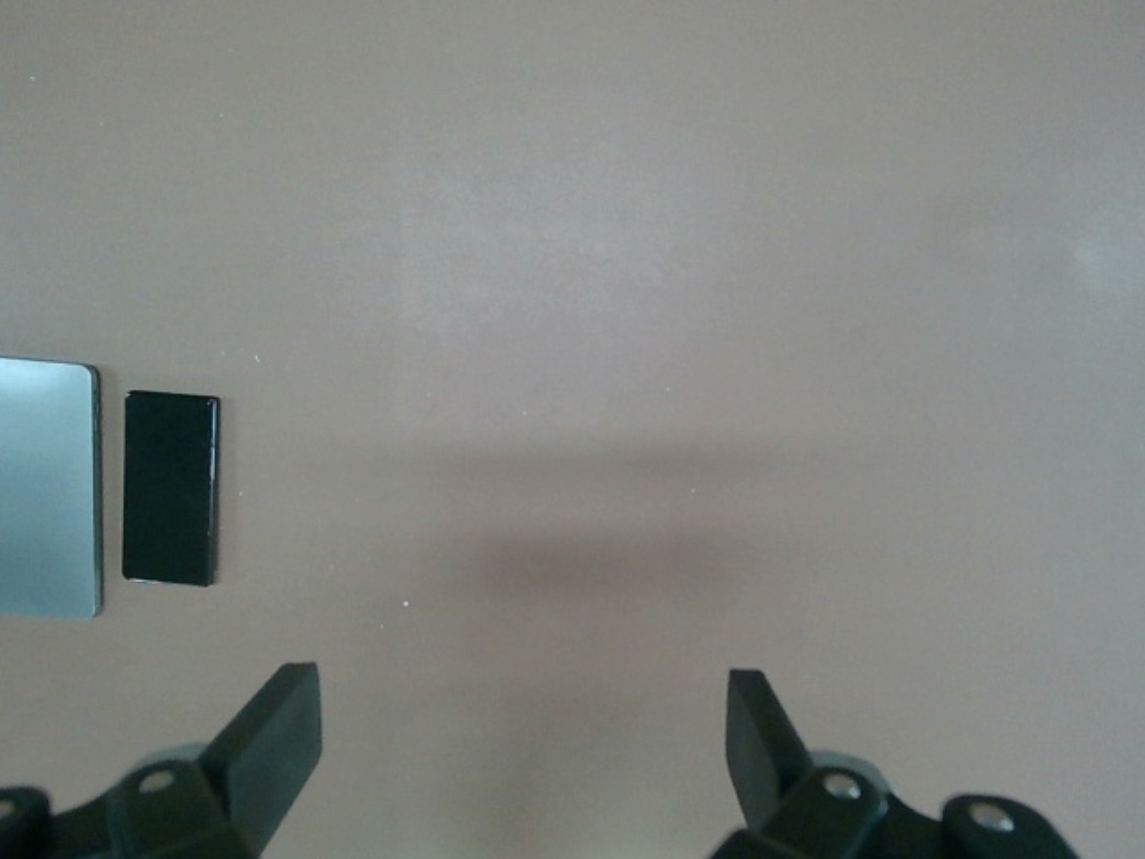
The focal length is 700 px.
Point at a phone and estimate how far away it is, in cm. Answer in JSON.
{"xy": [172, 428], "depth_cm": 55.4}
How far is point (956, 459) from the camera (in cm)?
57.5
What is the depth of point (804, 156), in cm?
54.1
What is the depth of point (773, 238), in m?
0.55
